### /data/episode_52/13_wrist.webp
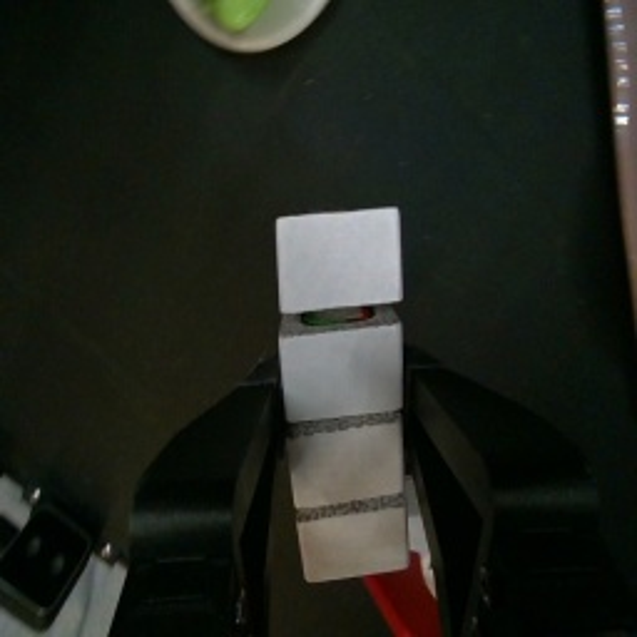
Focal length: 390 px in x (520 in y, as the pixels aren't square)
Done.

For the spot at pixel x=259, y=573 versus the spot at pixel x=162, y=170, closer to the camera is the spot at pixel x=259, y=573.
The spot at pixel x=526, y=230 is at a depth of 19.7 cm.
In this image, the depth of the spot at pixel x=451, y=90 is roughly 18.6 cm.
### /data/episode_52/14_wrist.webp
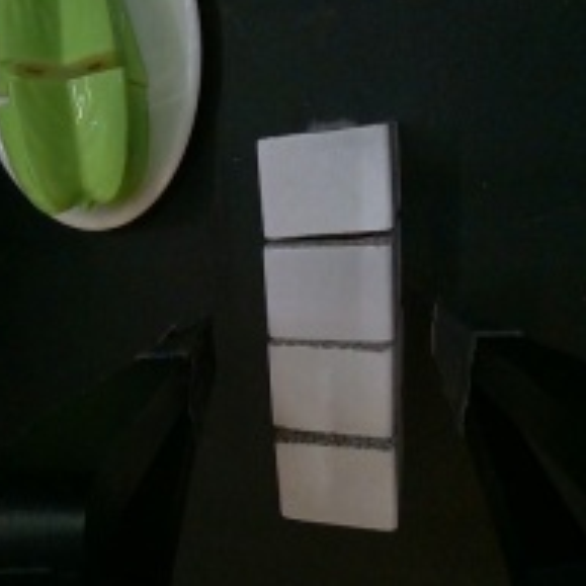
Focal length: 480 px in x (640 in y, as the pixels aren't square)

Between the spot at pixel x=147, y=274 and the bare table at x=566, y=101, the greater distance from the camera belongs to the spot at pixel x=147, y=274.
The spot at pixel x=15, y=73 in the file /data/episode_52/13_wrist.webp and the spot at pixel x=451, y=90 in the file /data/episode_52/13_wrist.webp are 22.7 cm apart.
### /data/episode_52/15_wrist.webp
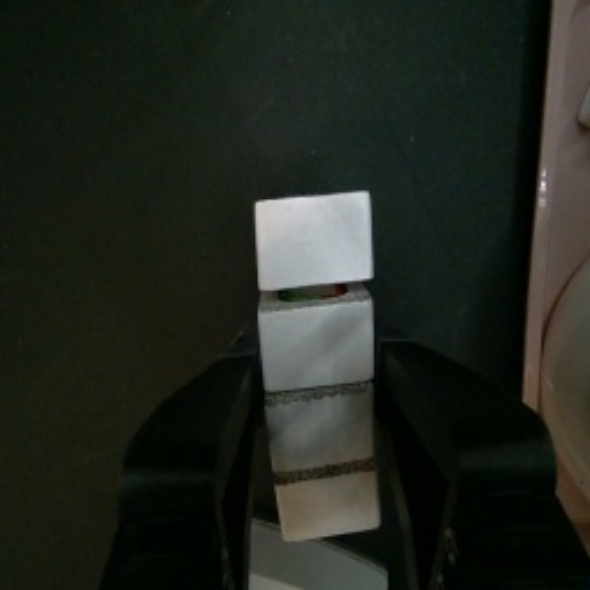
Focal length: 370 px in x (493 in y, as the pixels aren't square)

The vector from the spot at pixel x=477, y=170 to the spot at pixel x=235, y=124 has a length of 10.4 cm.
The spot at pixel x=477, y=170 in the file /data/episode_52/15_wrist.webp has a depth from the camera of 15.4 cm.
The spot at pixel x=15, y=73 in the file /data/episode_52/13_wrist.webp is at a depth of 20.7 cm.
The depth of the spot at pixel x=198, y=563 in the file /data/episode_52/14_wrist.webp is 21.5 cm.
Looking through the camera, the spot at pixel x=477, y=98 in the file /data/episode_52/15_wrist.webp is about 14.9 cm away.
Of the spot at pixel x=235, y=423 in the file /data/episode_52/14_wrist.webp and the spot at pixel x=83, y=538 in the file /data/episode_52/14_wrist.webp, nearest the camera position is the spot at pixel x=83, y=538 in the file /data/episode_52/14_wrist.webp.
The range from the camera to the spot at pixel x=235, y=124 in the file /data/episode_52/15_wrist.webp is 15.4 cm.
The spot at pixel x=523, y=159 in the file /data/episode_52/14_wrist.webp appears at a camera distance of 14.3 cm.
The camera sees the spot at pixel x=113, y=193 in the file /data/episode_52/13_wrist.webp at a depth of 22.1 cm.
